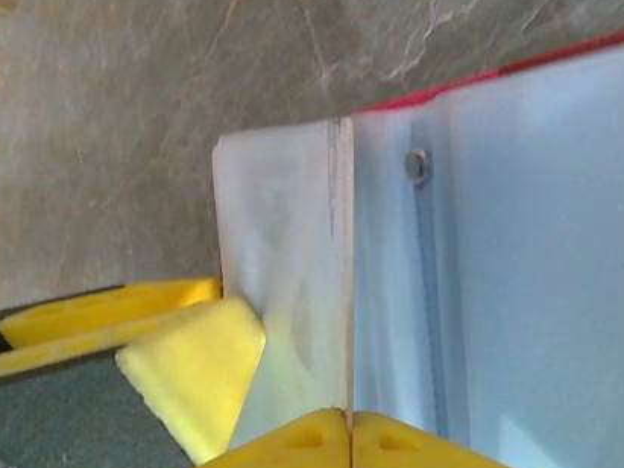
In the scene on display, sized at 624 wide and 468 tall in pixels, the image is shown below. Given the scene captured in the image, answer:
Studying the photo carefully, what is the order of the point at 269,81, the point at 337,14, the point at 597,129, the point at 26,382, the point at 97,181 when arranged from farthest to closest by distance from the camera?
the point at 97,181 → the point at 269,81 → the point at 337,14 → the point at 26,382 → the point at 597,129

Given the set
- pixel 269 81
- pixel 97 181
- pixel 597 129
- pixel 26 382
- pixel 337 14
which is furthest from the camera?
pixel 97 181

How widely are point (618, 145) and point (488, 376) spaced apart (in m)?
0.046

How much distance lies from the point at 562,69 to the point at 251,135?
85 mm

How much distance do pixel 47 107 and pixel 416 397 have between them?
317 millimetres

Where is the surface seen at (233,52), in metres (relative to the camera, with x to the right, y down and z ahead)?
(-0.024, -0.055, 0.182)

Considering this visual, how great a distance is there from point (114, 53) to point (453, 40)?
7.57 inches

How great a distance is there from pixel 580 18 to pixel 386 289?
0.061 m

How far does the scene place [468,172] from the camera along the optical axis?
10.3cm

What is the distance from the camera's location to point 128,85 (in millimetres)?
253

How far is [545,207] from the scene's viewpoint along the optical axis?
9.1 cm

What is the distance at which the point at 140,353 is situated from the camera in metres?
0.125

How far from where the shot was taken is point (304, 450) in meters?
0.078

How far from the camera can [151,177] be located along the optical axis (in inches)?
9.47

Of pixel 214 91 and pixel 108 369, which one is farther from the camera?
pixel 214 91

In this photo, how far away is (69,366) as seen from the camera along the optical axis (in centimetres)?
12.2

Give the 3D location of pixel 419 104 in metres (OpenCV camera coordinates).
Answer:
(0.022, -0.027, 0.121)

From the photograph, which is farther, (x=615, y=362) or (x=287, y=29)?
(x=287, y=29)

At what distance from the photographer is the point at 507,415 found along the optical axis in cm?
10.2

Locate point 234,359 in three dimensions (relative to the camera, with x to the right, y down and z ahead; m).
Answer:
(-0.018, 0.030, 0.144)

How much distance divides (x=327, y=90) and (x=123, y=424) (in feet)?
0.290

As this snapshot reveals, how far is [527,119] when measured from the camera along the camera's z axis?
0.092 metres

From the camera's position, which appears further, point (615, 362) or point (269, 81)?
point (269, 81)
